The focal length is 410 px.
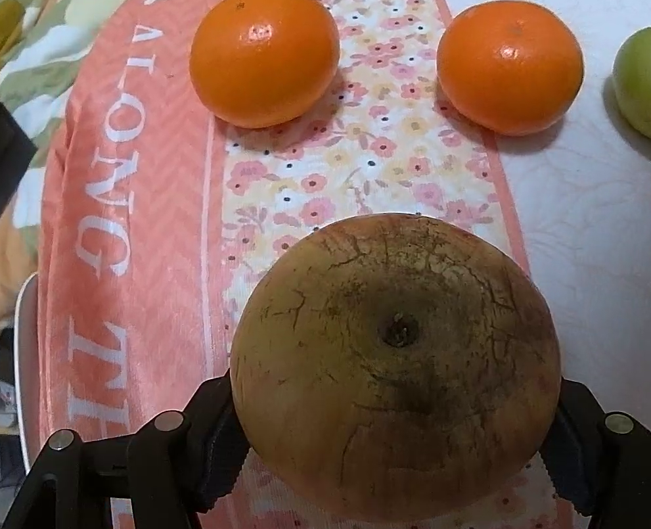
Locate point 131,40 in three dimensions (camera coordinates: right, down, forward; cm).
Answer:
(-10.7, -11.2, 17.0)

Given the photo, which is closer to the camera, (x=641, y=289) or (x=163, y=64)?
(x=641, y=289)

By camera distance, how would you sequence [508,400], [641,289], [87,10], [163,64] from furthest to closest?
1. [87,10]
2. [163,64]
3. [641,289]
4. [508,400]

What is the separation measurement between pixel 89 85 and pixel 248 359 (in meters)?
0.17

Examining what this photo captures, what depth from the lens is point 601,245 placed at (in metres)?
0.13

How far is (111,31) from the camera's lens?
17.6 cm

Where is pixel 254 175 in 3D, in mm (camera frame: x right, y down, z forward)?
(-28, -33, 151)

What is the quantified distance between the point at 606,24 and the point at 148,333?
0.910ft

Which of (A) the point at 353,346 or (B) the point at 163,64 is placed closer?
(A) the point at 353,346

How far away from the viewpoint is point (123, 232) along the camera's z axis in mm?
149

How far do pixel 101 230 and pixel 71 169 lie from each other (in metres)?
0.03

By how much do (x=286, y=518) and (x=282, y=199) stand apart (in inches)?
4.43

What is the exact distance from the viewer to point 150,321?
0.14 metres

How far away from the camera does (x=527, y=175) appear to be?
0.14 m

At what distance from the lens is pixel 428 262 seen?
71 mm

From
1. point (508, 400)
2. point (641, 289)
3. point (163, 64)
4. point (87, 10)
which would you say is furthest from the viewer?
point (87, 10)

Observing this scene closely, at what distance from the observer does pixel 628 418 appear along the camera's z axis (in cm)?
6.4

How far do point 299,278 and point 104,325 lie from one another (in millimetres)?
100

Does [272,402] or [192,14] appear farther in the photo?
[192,14]

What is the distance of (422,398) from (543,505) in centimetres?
9.6

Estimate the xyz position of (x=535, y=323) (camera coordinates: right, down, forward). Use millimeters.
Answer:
(39, 12, 68)

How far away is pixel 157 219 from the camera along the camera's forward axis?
5.91 inches

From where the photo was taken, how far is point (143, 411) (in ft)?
0.42
